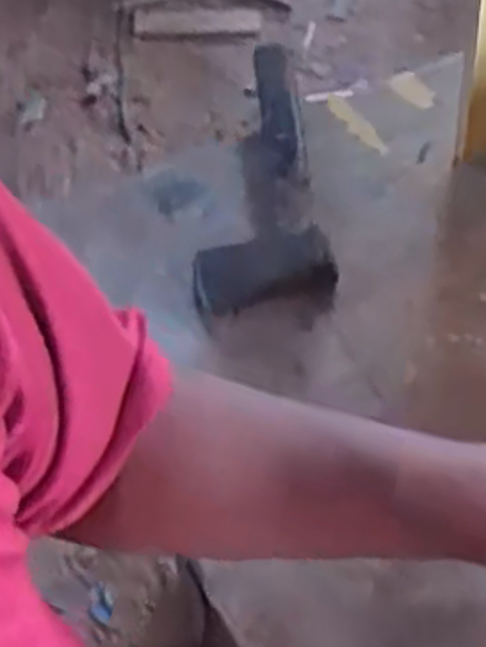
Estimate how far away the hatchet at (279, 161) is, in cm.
95.4
